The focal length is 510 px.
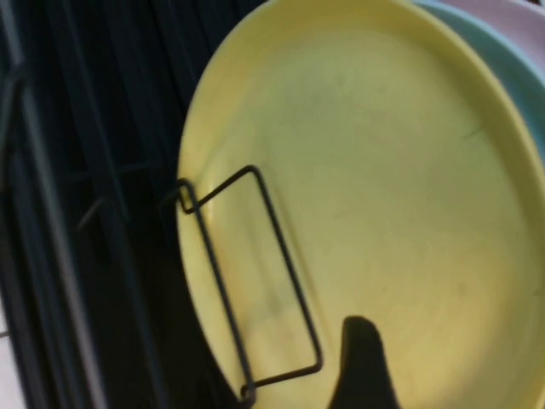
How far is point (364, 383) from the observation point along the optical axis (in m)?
0.087

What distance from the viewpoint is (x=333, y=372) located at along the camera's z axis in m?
0.207
